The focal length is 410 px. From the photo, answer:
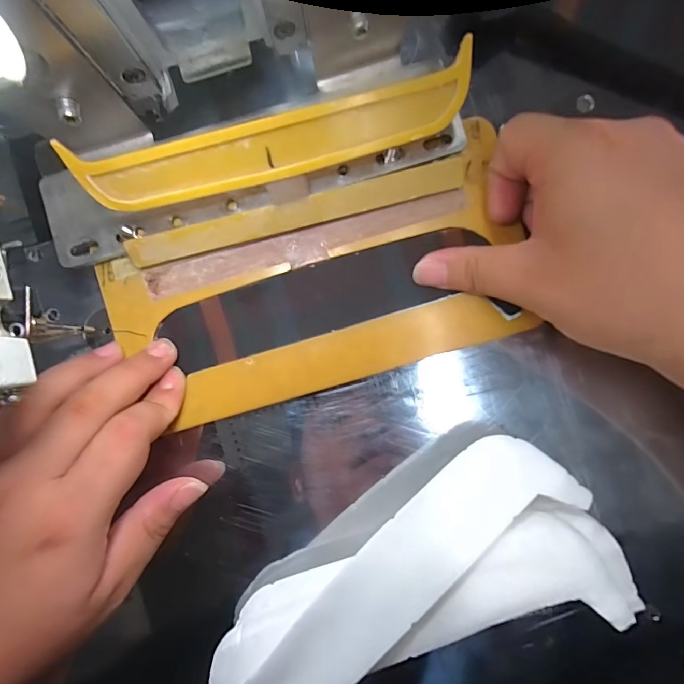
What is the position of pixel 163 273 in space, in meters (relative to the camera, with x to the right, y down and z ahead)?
(-0.097, -0.037, 0.226)

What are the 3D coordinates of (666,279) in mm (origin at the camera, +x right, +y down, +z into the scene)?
(113, -22, 144)

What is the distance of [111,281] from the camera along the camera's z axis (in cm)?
22.4

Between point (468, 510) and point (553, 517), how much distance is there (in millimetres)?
42

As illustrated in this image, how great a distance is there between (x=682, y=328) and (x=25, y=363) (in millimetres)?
229

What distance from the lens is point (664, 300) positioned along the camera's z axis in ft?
0.480

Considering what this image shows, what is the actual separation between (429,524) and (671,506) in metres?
0.140

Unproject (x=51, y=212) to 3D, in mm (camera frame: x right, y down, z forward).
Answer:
(-153, -68, 218)

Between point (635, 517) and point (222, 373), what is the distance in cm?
23.8

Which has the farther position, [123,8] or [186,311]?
[186,311]

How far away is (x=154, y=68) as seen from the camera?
0.189 meters

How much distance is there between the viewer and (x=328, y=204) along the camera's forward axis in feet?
0.700

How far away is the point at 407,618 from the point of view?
0.609ft

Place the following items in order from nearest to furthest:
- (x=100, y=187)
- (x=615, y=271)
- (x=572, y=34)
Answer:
(x=615, y=271) → (x=100, y=187) → (x=572, y=34)

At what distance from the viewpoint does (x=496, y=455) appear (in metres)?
0.198

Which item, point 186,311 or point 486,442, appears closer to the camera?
point 486,442

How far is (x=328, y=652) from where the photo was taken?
0.610 ft

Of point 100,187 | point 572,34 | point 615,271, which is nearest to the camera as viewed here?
point 615,271

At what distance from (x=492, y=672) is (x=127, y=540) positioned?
23.3 cm

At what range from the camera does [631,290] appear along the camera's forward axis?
0.498ft

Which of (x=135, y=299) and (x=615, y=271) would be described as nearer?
(x=615, y=271)

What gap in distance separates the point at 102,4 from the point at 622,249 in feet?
0.689

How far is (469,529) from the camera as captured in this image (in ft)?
0.630
